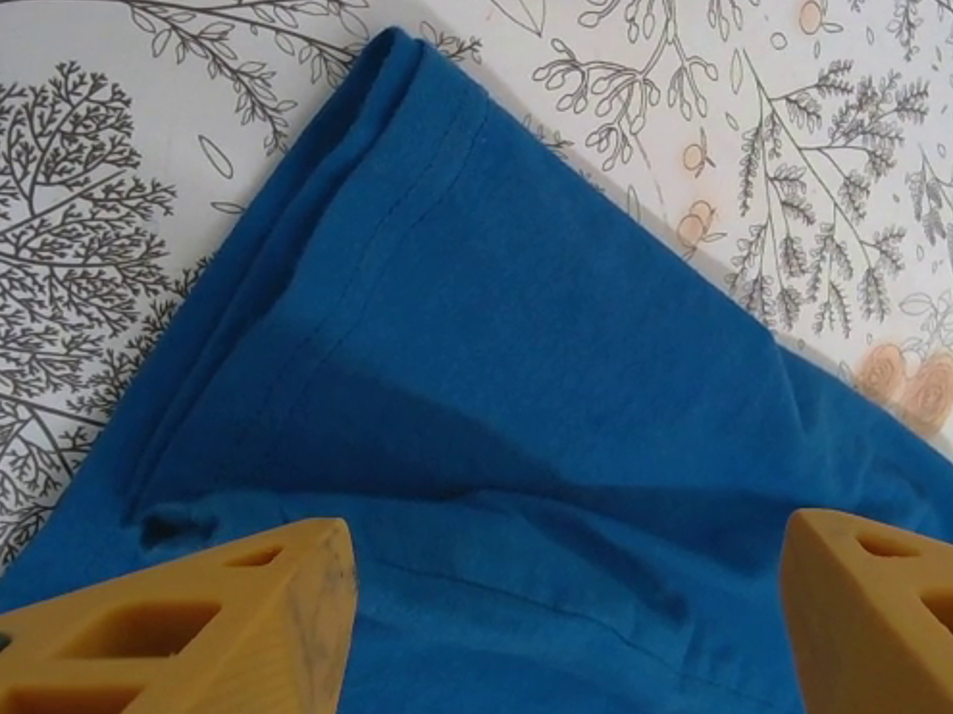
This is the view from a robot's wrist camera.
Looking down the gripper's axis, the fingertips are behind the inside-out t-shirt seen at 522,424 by 0.083 meters.
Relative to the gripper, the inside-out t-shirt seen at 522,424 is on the left.
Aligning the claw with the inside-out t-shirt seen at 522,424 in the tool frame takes 0.010 meters left and 0.043 meters down.
